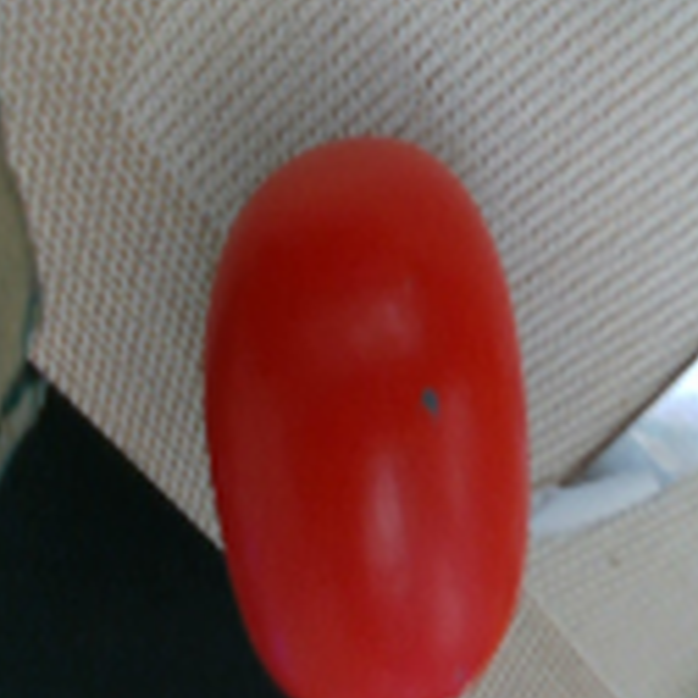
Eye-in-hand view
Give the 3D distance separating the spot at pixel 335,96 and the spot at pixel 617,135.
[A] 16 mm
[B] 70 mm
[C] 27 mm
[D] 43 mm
[D] 43 mm

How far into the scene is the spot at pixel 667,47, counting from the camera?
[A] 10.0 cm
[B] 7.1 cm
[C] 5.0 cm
[A] 10.0 cm

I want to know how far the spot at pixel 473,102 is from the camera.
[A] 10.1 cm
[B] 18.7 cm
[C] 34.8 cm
[A] 10.1 cm

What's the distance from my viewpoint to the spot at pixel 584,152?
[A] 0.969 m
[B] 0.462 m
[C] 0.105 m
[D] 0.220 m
[C] 0.105 m

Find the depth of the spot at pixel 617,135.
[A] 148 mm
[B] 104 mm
[B] 104 mm

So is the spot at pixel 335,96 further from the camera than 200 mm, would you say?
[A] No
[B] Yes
[A] No

